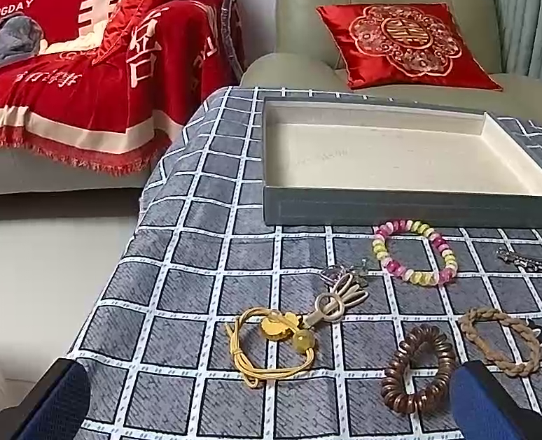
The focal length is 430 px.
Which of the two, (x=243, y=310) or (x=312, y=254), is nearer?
(x=243, y=310)

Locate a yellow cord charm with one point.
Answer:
[278,341]

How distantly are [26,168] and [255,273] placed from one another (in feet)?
3.402

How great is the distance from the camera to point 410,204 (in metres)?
0.328

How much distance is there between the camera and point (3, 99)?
3.167ft

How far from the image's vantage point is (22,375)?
818mm

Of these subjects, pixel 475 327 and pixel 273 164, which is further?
pixel 273 164

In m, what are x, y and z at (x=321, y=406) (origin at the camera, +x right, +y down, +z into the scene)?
(0.026, 0.097, 0.210)

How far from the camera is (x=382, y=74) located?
976 millimetres

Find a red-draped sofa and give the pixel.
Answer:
(94, 96)

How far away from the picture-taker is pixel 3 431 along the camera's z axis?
0.069 m

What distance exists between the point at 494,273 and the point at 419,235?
6.8cm

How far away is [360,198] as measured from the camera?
32.5 centimetres

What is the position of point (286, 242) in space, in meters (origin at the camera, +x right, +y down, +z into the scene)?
(0.011, 0.017, 0.325)

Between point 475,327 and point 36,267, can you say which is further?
point 36,267

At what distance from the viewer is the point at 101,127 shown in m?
0.992

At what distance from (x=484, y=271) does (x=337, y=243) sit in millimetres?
116

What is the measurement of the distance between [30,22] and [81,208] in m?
0.729

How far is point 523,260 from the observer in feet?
1.011
